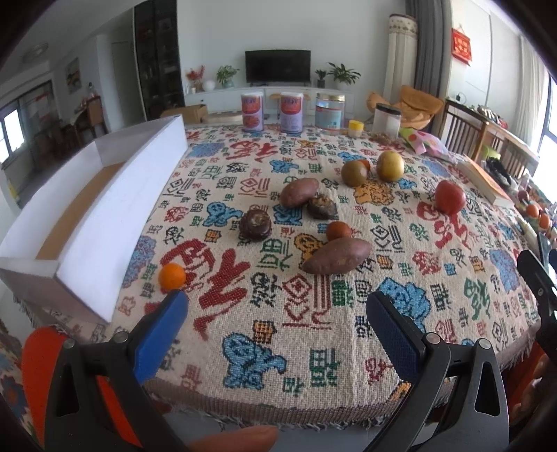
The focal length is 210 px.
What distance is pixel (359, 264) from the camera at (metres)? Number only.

0.243

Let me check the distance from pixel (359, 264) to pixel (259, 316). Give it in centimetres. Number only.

13.2

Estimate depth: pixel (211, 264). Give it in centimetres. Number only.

24.6

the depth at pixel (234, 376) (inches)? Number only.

6.1

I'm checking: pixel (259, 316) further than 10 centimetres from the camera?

yes

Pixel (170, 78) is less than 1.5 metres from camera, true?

no

